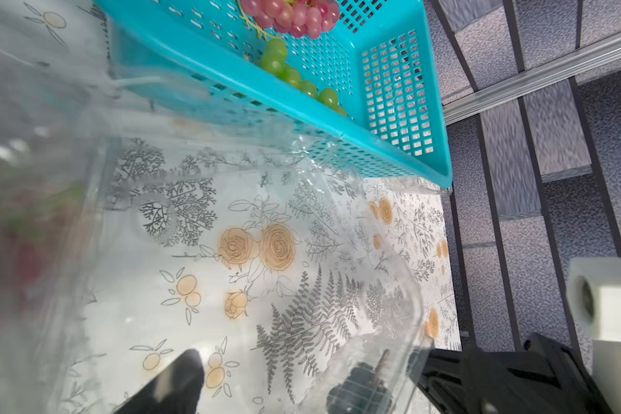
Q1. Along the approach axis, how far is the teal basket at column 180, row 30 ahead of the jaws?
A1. 4.2 cm

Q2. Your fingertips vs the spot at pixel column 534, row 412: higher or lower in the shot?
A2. higher

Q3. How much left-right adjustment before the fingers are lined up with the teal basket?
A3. 4.9 cm left

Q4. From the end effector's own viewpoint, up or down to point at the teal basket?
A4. up

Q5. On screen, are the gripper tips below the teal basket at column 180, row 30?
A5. yes

